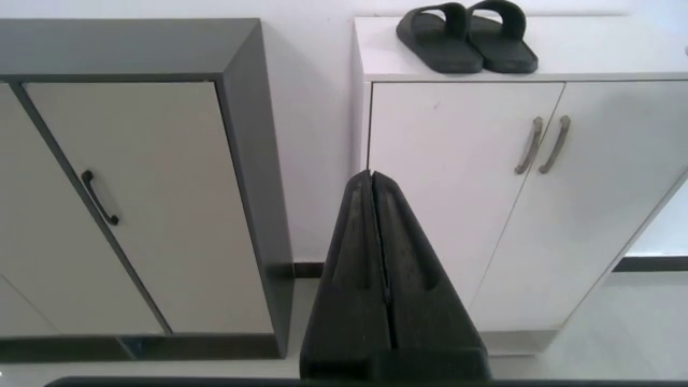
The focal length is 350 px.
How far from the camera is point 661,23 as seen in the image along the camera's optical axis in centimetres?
59.8

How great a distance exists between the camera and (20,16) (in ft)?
1.864

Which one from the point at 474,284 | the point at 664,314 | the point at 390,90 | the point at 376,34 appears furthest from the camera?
the point at 664,314

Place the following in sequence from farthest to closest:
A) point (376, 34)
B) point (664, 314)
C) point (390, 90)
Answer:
point (664, 314) → point (376, 34) → point (390, 90)

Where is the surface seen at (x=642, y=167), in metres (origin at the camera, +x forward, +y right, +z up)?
(0.466, 0.402, 0.042)

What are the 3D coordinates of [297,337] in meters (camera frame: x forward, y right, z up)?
(0.872, -0.110, -0.342)

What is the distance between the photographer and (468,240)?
55.4 centimetres

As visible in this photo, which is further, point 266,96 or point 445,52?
point 266,96

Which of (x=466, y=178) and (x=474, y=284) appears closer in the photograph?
(x=466, y=178)

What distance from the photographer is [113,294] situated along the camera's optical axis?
634 millimetres

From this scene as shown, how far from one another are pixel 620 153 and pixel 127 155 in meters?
0.631

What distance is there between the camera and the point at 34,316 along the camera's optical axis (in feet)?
2.272

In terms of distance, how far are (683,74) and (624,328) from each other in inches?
30.20

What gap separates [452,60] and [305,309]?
2.416 ft

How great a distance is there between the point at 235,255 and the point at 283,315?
0.279m

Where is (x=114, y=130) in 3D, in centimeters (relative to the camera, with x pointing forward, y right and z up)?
(42.0, -27.1, 8.1)

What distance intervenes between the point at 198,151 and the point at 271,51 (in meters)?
0.263

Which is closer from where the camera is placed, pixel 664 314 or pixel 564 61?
pixel 564 61

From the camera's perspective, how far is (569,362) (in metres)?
0.832

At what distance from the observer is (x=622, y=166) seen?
0.464 metres

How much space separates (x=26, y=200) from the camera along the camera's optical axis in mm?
494

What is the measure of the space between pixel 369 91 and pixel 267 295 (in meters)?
0.418

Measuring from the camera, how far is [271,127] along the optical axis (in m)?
0.653
